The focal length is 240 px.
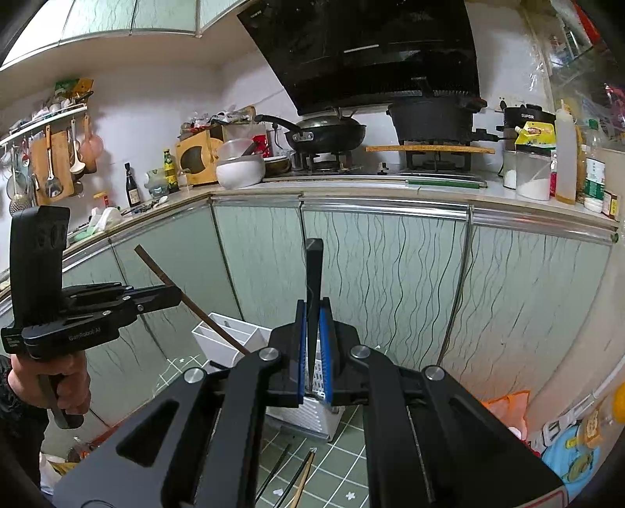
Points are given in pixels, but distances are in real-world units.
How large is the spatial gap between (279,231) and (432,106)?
2.018 ft

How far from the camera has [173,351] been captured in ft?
2.697

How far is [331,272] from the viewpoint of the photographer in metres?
0.708

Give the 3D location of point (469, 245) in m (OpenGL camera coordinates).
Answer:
(0.348, 0.009, -0.441)

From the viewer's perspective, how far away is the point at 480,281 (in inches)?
17.68

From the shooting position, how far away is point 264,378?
0.068 metres

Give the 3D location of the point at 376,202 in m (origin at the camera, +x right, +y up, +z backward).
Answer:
(0.157, 0.112, -0.545)

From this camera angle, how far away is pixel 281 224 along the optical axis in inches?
29.25

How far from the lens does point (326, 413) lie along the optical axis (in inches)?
10.29

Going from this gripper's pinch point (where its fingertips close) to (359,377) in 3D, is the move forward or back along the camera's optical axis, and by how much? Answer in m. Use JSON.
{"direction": "back", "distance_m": 0.058}

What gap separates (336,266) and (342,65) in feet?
2.750

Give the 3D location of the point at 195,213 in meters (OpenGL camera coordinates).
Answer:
(-0.452, 0.144, -0.863)

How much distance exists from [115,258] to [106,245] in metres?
0.056

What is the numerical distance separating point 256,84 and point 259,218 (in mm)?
1044

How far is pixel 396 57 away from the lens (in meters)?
0.660

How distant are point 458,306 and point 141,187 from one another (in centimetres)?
152.0

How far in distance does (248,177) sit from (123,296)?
712 millimetres

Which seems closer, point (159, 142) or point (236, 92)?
point (159, 142)

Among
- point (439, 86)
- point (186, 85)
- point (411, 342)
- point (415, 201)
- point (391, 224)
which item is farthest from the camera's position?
point (186, 85)

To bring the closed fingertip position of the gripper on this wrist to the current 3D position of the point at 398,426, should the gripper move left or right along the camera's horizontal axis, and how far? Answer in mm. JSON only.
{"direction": "right", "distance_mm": 21}

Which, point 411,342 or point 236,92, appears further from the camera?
point 236,92

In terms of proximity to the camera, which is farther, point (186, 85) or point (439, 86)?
point (186, 85)

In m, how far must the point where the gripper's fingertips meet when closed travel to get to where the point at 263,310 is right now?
0.927

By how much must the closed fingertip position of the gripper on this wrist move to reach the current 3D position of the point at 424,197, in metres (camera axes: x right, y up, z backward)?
(0.249, 0.153, -0.348)

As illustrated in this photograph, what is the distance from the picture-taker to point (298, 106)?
3.530 ft

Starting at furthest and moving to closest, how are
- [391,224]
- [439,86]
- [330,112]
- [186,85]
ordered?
[186,85]
[330,112]
[439,86]
[391,224]

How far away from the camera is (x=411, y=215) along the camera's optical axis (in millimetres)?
510
